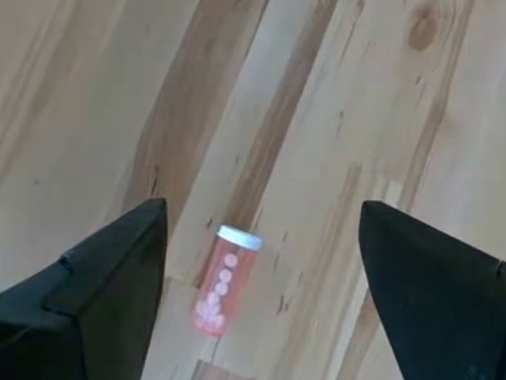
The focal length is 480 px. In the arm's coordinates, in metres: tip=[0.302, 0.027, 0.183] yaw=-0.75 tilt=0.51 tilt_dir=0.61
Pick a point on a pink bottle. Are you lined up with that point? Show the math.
Pink bottle: at (223, 279)
Where the gripper would land: (211, 216)
Offset right in the image ≈ 0.007 m
Offset up in the image ≈ -0.040 m
Image right, in the arm's axes = (cos(yaw), sin(yaw)) = (cos(-0.75), sin(-0.75)) = (0.732, -0.682)
Image up, in the arm's axes = (-sin(yaw), cos(yaw)) = (0.682, 0.732)
Move = offset right * image right + offset up * image up = 0.007 * (0.732, -0.682) + (-0.040) * (0.682, 0.732) = (-0.022, -0.034) m
Target = tip + move = (0.302, 0.027) + (-0.022, -0.034) = (0.280, -0.007) m
Distance to move = sqrt((-0.022)^2 + (-0.034)^2) = 0.040 m
Lined up (within 0.02 m)? 0.040 >= 0.02, so no
